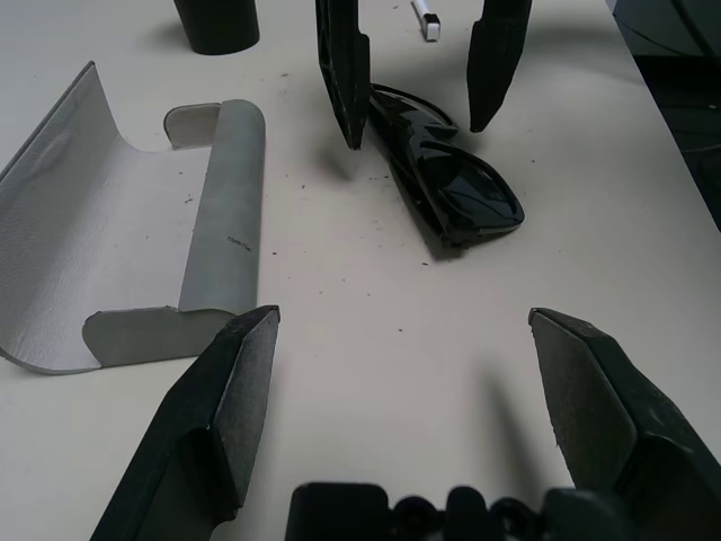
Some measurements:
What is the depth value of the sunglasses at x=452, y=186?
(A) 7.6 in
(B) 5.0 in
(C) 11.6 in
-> A
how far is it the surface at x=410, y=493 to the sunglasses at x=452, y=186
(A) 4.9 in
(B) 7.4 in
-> A
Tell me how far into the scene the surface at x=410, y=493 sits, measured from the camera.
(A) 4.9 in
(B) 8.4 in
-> A
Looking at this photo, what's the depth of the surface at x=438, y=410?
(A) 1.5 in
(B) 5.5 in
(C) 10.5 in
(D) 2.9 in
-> B
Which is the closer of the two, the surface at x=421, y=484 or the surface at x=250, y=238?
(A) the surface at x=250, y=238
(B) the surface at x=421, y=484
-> B
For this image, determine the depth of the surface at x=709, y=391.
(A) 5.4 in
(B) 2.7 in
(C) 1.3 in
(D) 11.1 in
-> A
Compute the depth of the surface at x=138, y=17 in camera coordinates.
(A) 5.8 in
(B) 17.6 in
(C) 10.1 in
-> B
